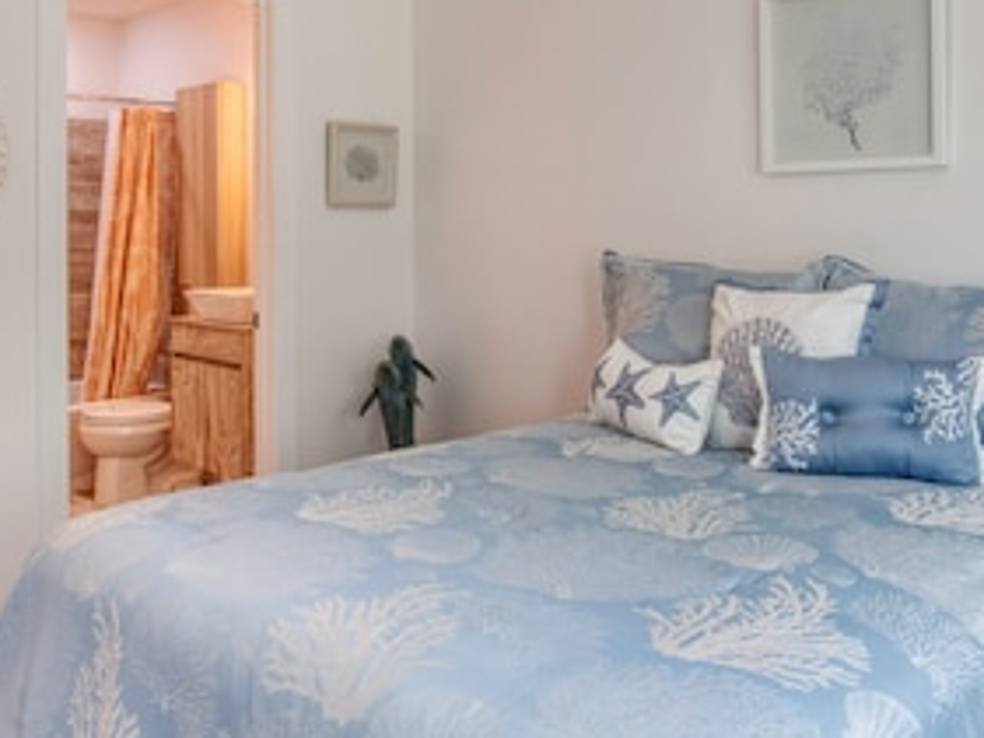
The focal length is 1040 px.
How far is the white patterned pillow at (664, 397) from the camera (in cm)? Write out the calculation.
Opposite edges: (591, 382), (715, 409)
Actual size ≈ 30.7 cm
Size in the image = √((715 − 591)² + (409 − 382)²) = 127 px
Distance = focal length × actual size ÷ size in the image = 1040 × 30.7 ÷ 127 = 251.4 cm
